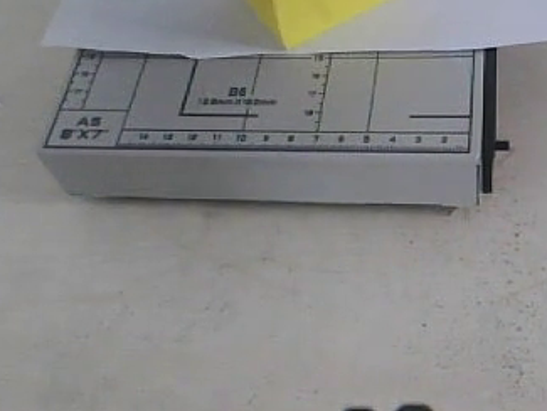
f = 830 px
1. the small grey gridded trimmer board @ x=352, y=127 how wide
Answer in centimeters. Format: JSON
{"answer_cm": 6.0}
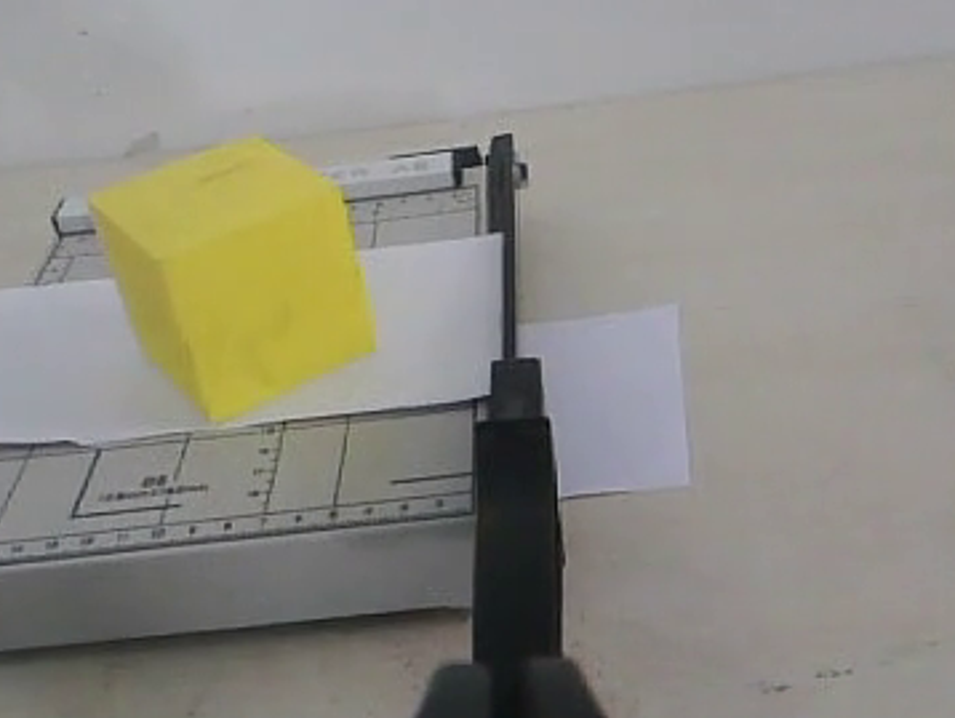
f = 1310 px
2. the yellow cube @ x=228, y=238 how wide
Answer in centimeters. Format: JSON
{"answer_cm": 7.9}
